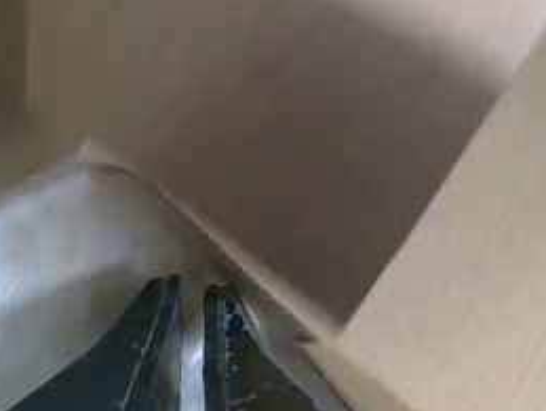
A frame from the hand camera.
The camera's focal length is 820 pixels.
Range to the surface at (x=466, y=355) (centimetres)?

18.8 cm, roughly.

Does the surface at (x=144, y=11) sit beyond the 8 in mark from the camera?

No.

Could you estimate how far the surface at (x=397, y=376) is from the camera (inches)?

Around 7.1 in.

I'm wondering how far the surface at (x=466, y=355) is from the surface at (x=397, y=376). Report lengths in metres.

They're about 0.019 m apart.

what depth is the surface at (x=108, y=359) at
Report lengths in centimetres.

That's 10.6 cm.

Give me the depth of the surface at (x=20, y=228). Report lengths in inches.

6.2 in or so.

